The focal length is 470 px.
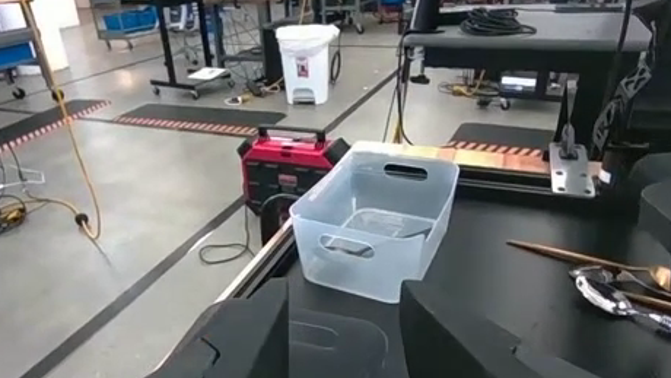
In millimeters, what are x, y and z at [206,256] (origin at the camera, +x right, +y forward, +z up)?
(-565, 2015, -293)

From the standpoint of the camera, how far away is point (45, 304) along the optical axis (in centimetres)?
174.4

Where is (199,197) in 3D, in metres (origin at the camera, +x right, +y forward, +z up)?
(-0.742, 2.519, -0.048)

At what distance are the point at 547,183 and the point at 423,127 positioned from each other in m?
2.75

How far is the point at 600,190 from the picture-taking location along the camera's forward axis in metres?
0.63

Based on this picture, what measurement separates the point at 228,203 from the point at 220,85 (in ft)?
7.94

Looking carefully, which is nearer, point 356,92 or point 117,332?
point 117,332

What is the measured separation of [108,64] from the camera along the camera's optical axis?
537.5 cm

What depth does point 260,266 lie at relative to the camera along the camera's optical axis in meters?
0.50

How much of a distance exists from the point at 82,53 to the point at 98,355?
528.0cm

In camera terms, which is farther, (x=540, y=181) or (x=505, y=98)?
(x=505, y=98)

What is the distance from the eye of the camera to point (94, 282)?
1.86 metres

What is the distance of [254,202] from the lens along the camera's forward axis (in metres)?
2.26

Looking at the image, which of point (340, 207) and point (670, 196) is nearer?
point (670, 196)

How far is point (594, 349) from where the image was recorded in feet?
1.34

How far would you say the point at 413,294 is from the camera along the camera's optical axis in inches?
3.71

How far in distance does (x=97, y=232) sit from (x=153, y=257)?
0.43 meters

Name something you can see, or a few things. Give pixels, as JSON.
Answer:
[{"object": "clear bin", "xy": [375, 219]}]
